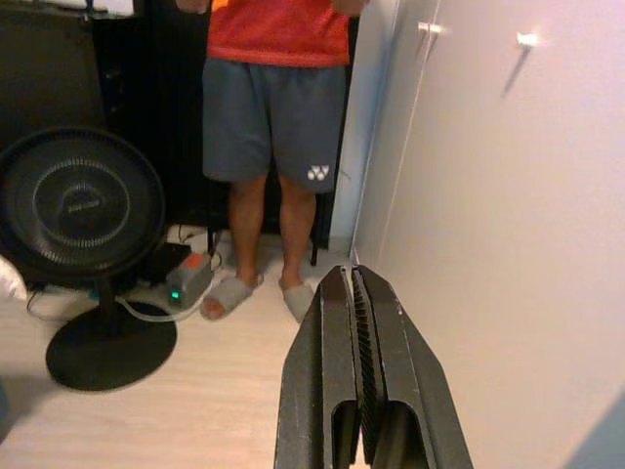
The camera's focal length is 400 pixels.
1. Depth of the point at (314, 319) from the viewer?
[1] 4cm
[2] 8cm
2
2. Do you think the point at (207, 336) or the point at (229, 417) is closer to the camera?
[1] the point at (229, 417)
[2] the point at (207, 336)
1
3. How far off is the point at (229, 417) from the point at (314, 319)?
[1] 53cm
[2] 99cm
2
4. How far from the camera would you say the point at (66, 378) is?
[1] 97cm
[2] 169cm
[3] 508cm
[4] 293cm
1
